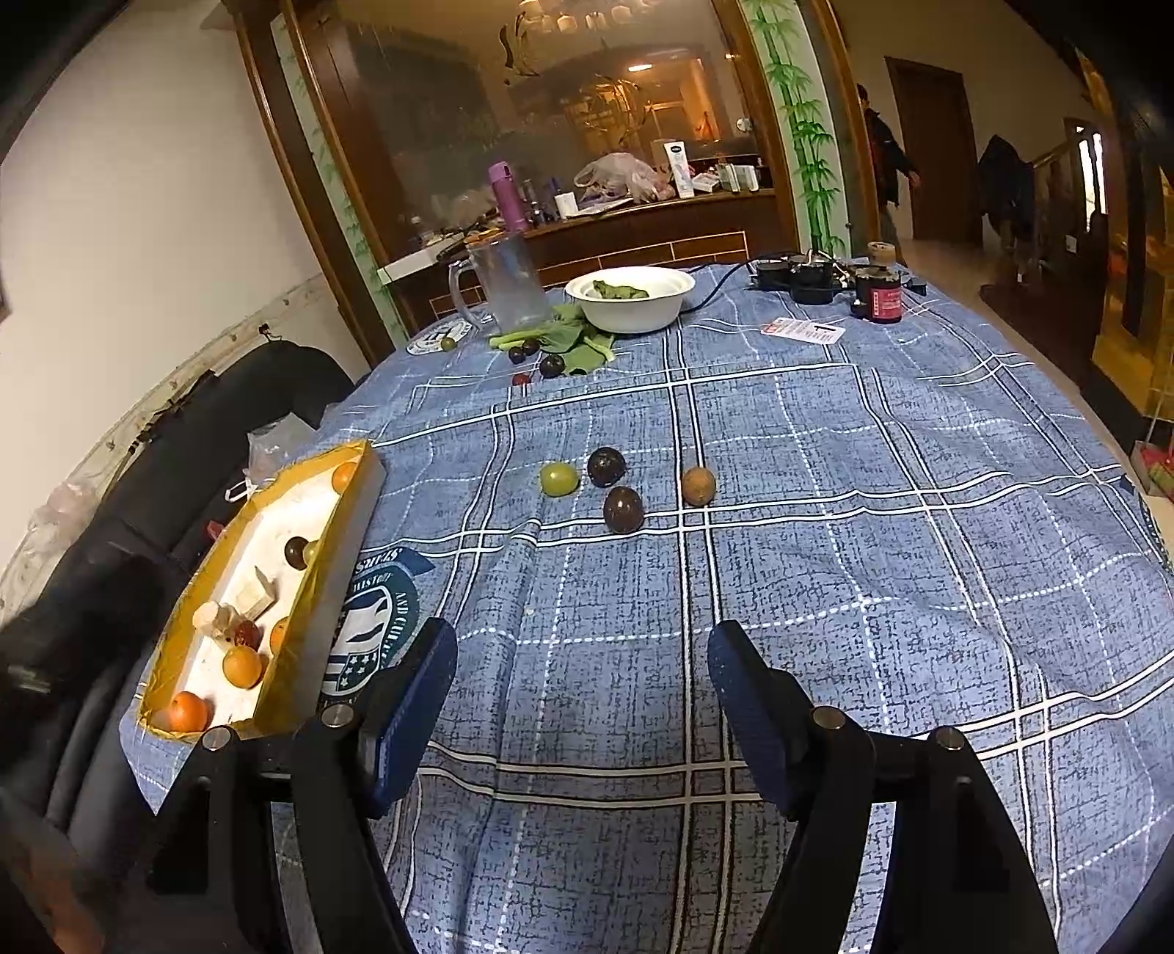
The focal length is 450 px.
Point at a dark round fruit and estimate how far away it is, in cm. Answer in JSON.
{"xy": [621, 508], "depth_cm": 26.4}
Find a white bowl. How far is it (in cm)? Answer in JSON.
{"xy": [621, 316], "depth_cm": 46.2}
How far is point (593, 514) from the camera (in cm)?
29.0
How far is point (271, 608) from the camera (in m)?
0.31
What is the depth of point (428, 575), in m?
0.29
